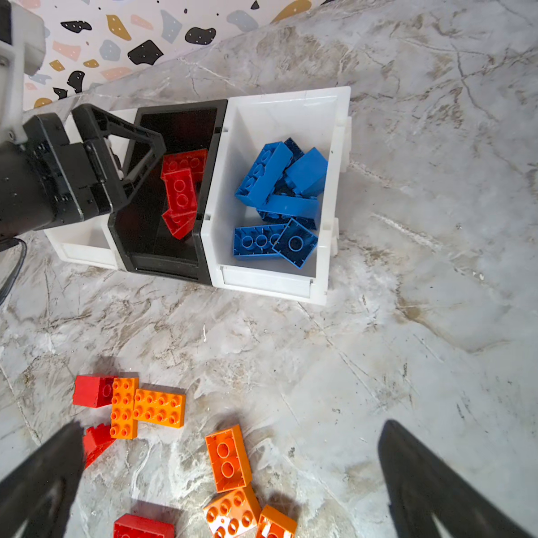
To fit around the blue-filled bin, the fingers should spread 11.8 centimetres.
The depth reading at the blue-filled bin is 29.8 centimetres.
